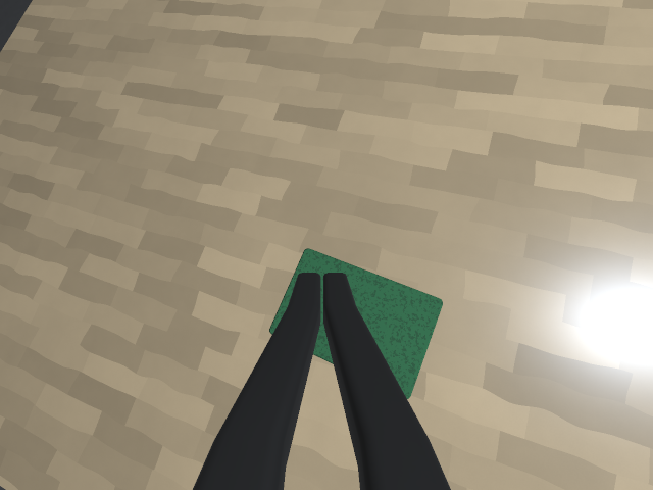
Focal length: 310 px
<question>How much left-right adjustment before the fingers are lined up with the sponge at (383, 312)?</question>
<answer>right: 4.5 cm</answer>
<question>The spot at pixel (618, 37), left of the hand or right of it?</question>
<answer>right</answer>
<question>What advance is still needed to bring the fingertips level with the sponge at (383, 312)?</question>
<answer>8.1 cm</answer>
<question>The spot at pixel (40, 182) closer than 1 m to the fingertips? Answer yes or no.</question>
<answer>yes</answer>
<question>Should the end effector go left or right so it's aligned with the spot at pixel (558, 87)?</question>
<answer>right</answer>
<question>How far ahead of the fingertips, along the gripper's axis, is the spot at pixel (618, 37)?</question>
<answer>22.4 cm</answer>
